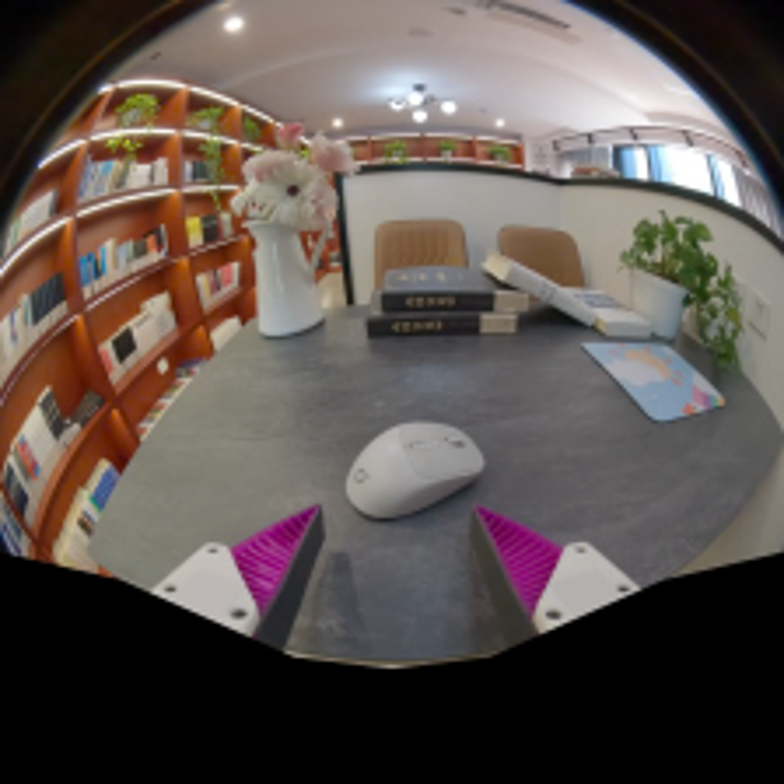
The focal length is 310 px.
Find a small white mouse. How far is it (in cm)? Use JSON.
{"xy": [411, 467], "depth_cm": 20.3}
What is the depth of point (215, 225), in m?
1.676
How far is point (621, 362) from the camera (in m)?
0.367
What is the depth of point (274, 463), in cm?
26.0
